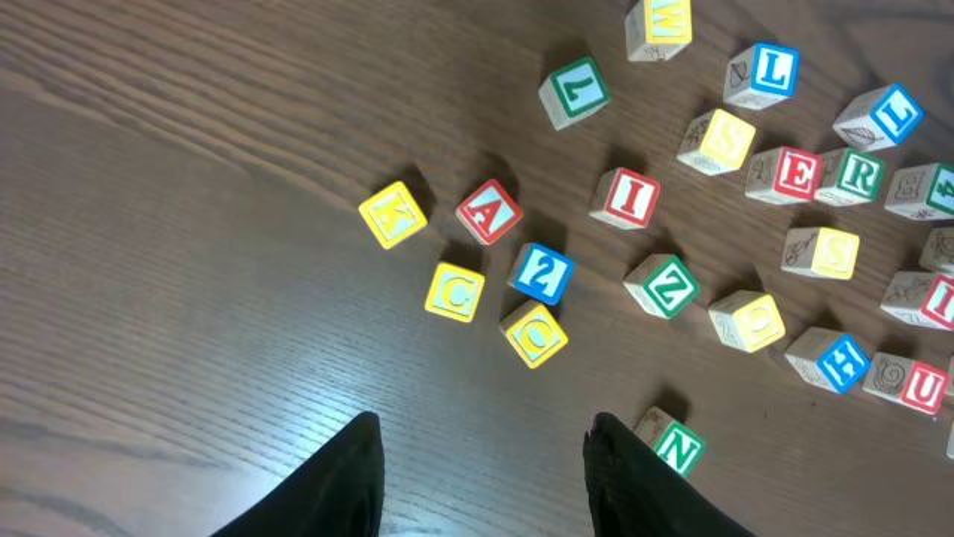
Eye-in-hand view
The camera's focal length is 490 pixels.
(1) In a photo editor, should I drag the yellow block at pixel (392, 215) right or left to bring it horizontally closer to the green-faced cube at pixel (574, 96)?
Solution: right
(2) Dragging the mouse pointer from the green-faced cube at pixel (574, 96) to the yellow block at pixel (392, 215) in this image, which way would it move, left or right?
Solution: left
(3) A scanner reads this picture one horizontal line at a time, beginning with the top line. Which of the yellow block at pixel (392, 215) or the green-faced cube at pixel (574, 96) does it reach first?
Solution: the green-faced cube
